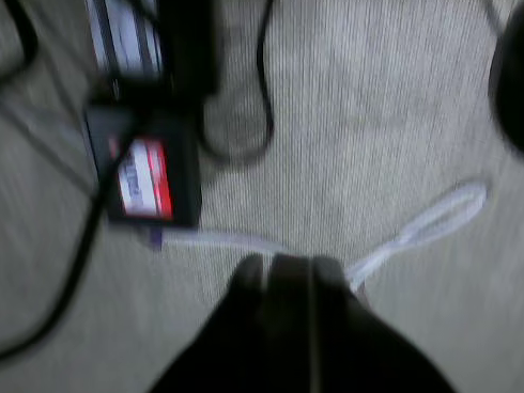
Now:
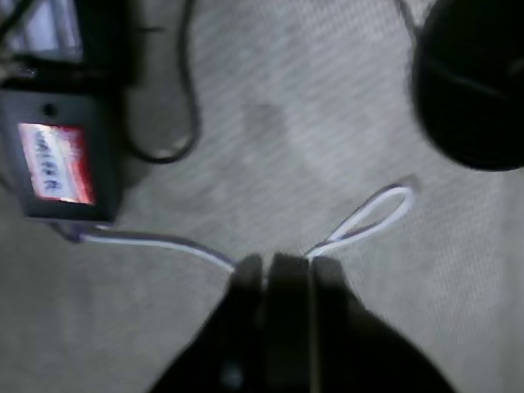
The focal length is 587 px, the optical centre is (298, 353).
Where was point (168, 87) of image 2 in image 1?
[245, 89]
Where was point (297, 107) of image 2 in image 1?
[373, 106]
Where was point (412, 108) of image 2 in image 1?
[490, 109]
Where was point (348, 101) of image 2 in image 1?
[424, 106]
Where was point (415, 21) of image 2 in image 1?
[499, 20]
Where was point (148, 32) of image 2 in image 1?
[229, 45]
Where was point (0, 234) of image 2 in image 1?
[80, 231]
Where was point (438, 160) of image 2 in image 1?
[513, 160]
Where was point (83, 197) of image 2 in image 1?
[165, 206]
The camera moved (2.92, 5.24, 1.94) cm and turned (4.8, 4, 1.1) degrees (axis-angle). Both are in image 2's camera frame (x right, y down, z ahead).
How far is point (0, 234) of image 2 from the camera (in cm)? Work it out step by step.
Same point in image 1: (80, 231)
Lens distortion: small
Without the rotation = (80, 231) rotated by (-4.8, -4, -1.1) degrees = (34, 283)
Shift in y = 283 − 234 = 49 px
Pixels from centre = 283 − 353 = -70 px
Depth = (focal length × move down − pixels from centre × move ahead) / shift = (587 × 5.24 − (-70) × 1.94) / 49 = (3075.88 − (-135.8)) / 49 = 3211.68 / 49 = 65.5 cm
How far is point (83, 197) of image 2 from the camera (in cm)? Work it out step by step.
Same point in image 1: (165, 206)
Lens distortion: small
Without the rotation = (165, 206) rotated by (-4.8, -4, -1.1) degrees = (121, 258)
Shift in y = 258 − 197 = 61 px
Pixels from centre = 258 − 353 = -95 px
Depth = (focal length × move down − pixels from centre × move ahead) / shift = (587 × 5.24 − (-95) × 1.94) / 61 = (3075.88 − (-184.3)) / 61 = 3260.18 / 61 = 53.4 cm
